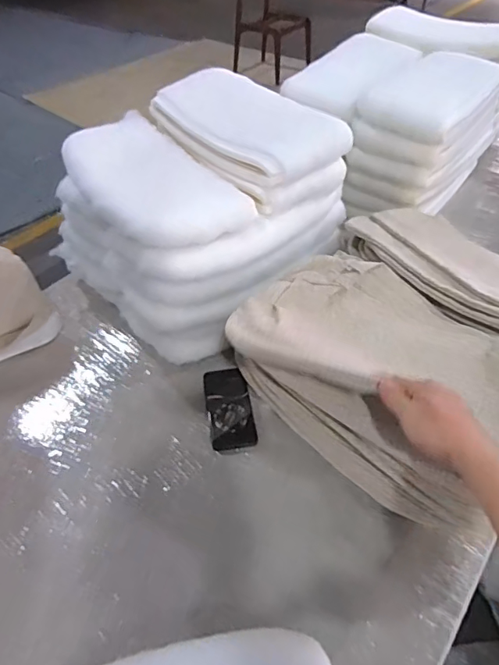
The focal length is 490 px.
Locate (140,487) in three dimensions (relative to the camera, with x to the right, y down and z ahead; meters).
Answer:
(-0.175, 0.245, 0.802)

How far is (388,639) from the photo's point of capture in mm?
677

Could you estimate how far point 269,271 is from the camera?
3.054ft

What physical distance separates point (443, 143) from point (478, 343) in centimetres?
47.3

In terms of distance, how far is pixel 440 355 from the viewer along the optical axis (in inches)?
29.54

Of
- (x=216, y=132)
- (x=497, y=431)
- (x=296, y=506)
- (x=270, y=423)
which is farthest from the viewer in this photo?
(x=216, y=132)

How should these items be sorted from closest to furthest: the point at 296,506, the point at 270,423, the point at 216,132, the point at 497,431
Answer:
1. the point at 497,431
2. the point at 296,506
3. the point at 270,423
4. the point at 216,132

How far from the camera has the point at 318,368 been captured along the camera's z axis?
2.145 feet

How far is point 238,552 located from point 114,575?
0.178 m

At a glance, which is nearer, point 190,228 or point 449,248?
point 190,228

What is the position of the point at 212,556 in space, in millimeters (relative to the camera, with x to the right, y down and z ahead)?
(-55, 316, 732)

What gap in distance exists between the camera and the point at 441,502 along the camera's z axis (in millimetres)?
674

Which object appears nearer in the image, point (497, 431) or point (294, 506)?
point (497, 431)

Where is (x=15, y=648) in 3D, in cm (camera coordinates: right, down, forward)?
(-30.8, 41.2, 66.5)

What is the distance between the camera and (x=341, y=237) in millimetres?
1023

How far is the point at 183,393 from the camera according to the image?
0.946 m

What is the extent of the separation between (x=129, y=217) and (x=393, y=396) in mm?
493

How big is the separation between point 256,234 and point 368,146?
419mm

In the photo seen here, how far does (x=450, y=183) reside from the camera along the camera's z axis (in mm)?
1296

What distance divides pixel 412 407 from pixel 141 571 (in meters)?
0.446

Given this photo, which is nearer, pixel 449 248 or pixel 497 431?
pixel 497 431

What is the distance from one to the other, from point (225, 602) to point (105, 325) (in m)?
0.613

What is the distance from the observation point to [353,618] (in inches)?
27.06
